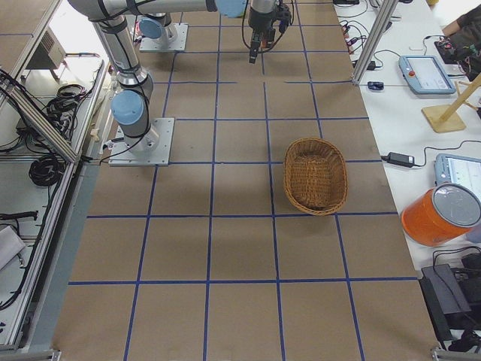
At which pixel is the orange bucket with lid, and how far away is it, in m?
(446, 213), 0.919 m
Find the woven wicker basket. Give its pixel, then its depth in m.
(316, 176), 1.126 m
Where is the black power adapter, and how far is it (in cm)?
(391, 157), 126.3 cm
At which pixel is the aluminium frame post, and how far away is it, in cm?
(385, 16), 110.1 cm
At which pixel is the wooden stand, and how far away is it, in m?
(446, 118), 1.366 m
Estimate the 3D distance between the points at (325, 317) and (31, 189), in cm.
196.9
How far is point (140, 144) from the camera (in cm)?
115.1
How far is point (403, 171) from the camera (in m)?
1.248
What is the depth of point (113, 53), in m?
0.960
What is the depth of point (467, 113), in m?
1.406
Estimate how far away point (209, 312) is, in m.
0.899
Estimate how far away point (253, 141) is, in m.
1.242
